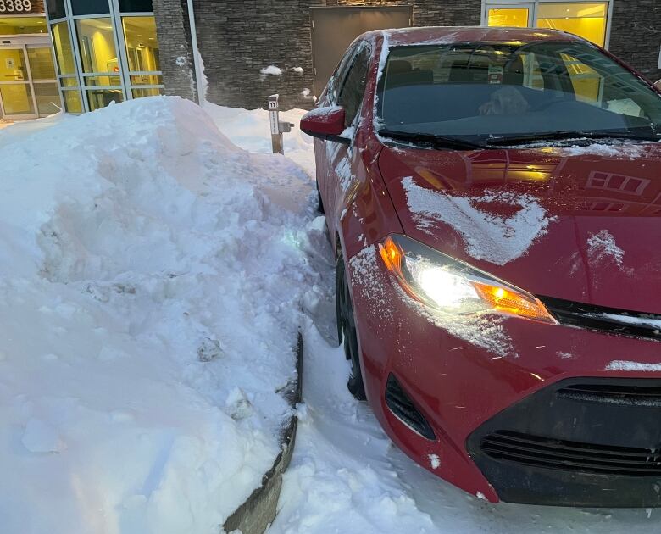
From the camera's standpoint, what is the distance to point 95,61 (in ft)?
39.8

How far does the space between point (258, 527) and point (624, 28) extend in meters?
13.2

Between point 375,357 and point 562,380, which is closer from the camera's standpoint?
point 562,380

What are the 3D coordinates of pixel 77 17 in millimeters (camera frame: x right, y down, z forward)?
(-5658, -5582, 11734)

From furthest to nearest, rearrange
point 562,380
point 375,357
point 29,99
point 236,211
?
point 29,99, point 236,211, point 375,357, point 562,380

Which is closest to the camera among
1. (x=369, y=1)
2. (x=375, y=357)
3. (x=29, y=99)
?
(x=375, y=357)

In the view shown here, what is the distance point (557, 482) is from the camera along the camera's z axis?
1648 millimetres

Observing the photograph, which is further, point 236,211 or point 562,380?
point 236,211

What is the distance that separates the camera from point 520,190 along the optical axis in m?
2.00

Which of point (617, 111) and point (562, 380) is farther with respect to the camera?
point (617, 111)

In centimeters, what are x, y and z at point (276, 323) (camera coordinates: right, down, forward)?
(-30, 32, 295)

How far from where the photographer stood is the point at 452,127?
2.67m

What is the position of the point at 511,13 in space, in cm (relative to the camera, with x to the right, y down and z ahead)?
(399, -560, 1157)

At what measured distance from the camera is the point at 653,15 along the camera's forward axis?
11328 mm

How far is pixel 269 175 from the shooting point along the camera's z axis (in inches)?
229

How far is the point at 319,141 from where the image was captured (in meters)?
4.49

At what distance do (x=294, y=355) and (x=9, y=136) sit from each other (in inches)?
334

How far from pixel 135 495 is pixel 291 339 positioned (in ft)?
4.31

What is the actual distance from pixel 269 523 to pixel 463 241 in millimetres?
1225

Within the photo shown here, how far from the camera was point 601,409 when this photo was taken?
158 centimetres

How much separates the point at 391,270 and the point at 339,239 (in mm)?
829

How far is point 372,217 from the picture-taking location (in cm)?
213

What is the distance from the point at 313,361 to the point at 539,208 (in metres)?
1.46
